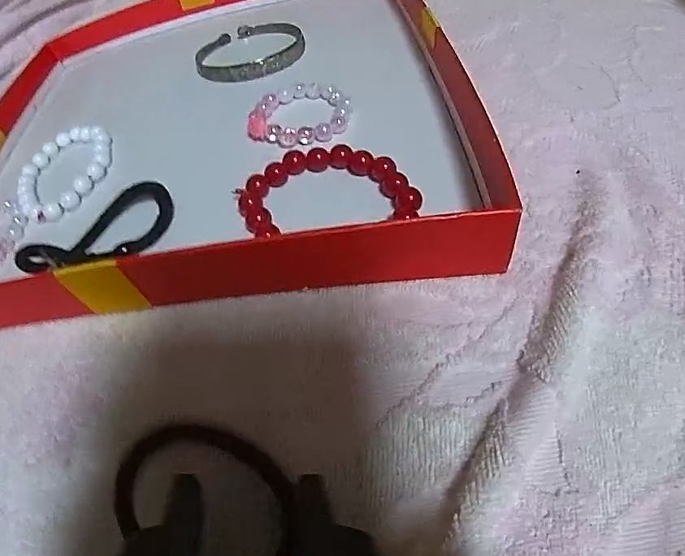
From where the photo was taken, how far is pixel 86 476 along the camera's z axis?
13.3cm

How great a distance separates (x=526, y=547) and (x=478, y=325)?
68 millimetres

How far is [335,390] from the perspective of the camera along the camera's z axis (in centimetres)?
14.2

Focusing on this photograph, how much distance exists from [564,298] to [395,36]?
0.607 feet

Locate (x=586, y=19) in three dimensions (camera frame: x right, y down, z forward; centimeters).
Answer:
(17.5, -18.2, 28.2)

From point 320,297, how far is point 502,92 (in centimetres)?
15.1

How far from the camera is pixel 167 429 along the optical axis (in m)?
0.14

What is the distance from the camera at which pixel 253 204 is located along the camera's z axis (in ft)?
0.60

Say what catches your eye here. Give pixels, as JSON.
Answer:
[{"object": "dark red hair tie", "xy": [210, 510]}]

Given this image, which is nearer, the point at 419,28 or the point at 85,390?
the point at 85,390

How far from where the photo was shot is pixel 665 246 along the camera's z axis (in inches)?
6.57

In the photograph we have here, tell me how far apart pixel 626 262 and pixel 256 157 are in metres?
0.15

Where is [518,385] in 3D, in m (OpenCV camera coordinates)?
(0.052, 0.029, 0.137)

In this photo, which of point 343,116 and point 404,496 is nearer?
point 404,496

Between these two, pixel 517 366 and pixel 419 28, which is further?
pixel 419 28

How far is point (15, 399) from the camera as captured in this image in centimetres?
15.4

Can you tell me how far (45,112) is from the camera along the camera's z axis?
0.28 meters

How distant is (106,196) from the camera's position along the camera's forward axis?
208 millimetres
